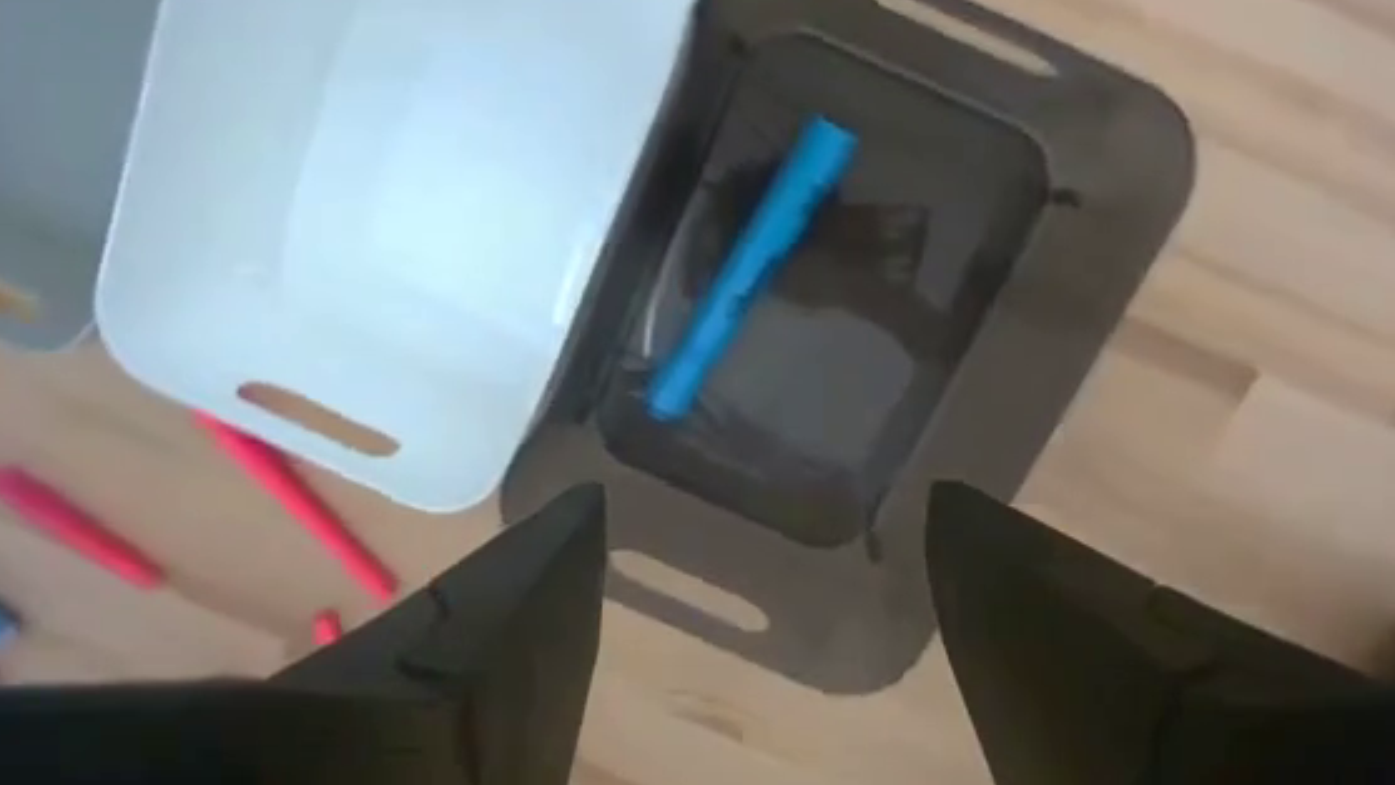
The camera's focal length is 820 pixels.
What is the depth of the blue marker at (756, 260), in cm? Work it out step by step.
True size ≈ 12.5 cm
Endpoints: (660, 420), (837, 128)
Apparent size = √((837 - 660)² + (420 - 128)²) = 341 px
Depth = focal length · true size / apparent size = 820 · 12.5 / 341 = 30.1 cm
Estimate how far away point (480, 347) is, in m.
0.326
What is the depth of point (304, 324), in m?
0.324
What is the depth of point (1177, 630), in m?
0.065
